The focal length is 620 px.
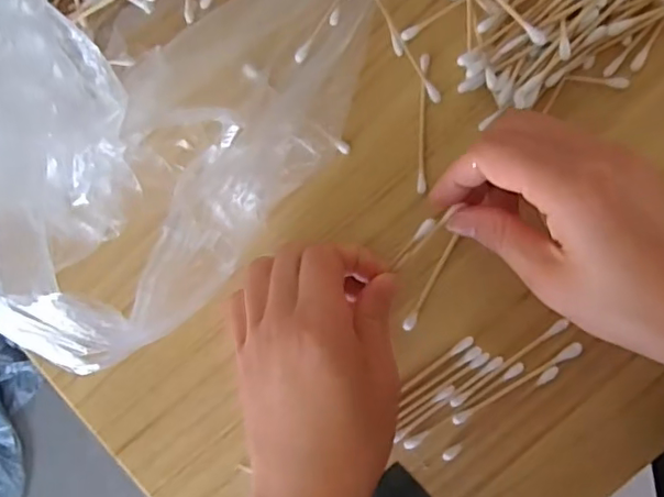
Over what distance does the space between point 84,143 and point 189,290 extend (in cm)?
8.0

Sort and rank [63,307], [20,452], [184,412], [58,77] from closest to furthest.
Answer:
[63,307] < [58,77] < [184,412] < [20,452]

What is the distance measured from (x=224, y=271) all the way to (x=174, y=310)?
3.0 cm

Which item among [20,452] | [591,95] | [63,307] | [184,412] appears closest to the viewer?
[63,307]

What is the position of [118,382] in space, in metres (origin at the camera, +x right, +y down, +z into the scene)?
(-0.121, 0.076, 0.353)

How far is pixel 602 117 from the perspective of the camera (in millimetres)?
304

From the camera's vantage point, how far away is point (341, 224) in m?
0.327

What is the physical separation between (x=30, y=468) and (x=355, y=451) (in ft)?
2.839

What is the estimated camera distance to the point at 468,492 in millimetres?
320

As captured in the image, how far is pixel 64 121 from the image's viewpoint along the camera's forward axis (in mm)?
269

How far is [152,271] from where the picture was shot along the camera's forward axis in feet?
0.902

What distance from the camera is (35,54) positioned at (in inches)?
9.98

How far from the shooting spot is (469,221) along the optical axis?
28.2 centimetres

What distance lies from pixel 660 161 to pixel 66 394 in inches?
13.51

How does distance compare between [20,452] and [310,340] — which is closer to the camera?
[310,340]

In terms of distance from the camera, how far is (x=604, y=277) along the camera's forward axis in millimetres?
230

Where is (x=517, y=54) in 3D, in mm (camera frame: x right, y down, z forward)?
(90, -94, 301)

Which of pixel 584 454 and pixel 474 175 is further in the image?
pixel 584 454

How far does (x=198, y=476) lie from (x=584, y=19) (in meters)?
0.309

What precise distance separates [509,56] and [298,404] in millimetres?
192

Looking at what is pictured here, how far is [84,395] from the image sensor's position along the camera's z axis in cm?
36.1

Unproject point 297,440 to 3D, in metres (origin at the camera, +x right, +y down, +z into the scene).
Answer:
(-0.015, 0.081, 0.261)

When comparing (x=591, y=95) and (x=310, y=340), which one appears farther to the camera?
(x=591, y=95)
